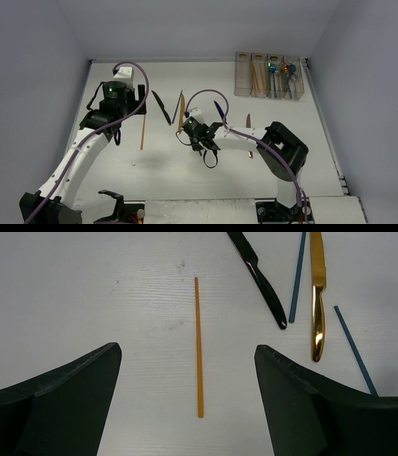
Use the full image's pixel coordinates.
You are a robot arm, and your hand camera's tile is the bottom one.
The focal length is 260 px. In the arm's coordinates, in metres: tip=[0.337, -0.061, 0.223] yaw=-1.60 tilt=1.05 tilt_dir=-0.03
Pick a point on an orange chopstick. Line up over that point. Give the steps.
Orange chopstick: at (198, 335)
Going straight down, the gripper lands at: (193, 358)
Error right in the image ≈ 0.006 m
Error up in the image ≈ 0.029 m
Image right, in the arm's axes = (cos(yaw), sin(yaw)) = (cos(-1.60), sin(-1.60)) = (-0.029, -1.000)
Image up, in the arm's axes = (-sin(yaw), cos(yaw)) = (1.000, -0.029)
Move = error right · image right + error up · image up = 0.006 · (-0.029, -1.000) + 0.029 · (1.000, -0.029) = (0.029, -0.007) m
New position = tip + move = (0.337, -0.061) + (0.029, -0.007) = (0.366, -0.068) m
Distance to move = √(0.029² + (-0.007)²) = 0.030 m
Lined up to begin with (within 0.02 m)? 0.030 ≥ 0.02, so no
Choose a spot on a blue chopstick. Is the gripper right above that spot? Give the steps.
Blue chopstick: at (299, 259)
Going straight down, the gripper lands at: (193, 358)
Error right in the image ≈ 0.147 m
Error up in the image ≈ 0.136 m
Image right, in the arm's axes = (cos(yaw), sin(yaw)) = (cos(-1.60), sin(-1.60)) = (-0.029, -1.000)
Image up, in the arm's axes = (-sin(yaw), cos(yaw)) = (1.000, -0.029)
Move = error right · image right + error up · image up = 0.147 · (-0.029, -1.000) + 0.136 · (1.000, -0.029) = (0.132, -0.151) m
New position = tip + move = (0.337, -0.061) + (0.132, -0.151) = (0.469, -0.212) m
Distance to move = √(0.132² + (-0.151)²) = 0.201 m
Lined up (within 0.02 m)? 0.201 ≥ 0.02, so no
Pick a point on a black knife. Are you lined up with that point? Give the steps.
Black knife: at (248, 265)
Going straight down, the gripper lands at: (193, 358)
Error right in the image ≈ 0.075 m
Error up in the image ≈ 0.127 m
Image right, in the arm's axes = (cos(yaw), sin(yaw)) = (cos(-1.60), sin(-1.60)) = (-0.029, -1.000)
Image up, in the arm's axes = (-sin(yaw), cos(yaw)) = (1.000, -0.029)
Move = error right · image right + error up · image up = 0.075 · (-0.029, -1.000) + 0.127 · (1.000, -0.029) = (0.125, -0.079) m
New position = tip + move = (0.337, -0.061) + (0.125, -0.079) = (0.462, -0.140) m
Distance to move = √(0.125² + (-0.079)²) = 0.148 m
Lined up (within 0.02 m)? 0.148 ≥ 0.02, so no
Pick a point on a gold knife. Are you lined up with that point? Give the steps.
Gold knife: at (317, 282)
Going straight down, the gripper lands at: (193, 358)
Error right in the image ≈ 0.169 m
Error up in the image ≈ 0.103 m
Image right, in the arm's axes = (cos(yaw), sin(yaw)) = (cos(-1.60), sin(-1.60)) = (-0.029, -1.000)
Image up, in the arm's axes = (-sin(yaw), cos(yaw)) = (1.000, -0.029)
Move = error right · image right + error up · image up = 0.169 · (-0.029, -1.000) + 0.103 · (1.000, -0.029) = (0.098, -0.172) m
New position = tip + move = (0.337, -0.061) + (0.098, -0.172) = (0.435, -0.233) m
Distance to move = √(0.098² + (-0.172)²) = 0.198 m
Lined up (within 0.02 m)? 0.198 ≥ 0.02, so no
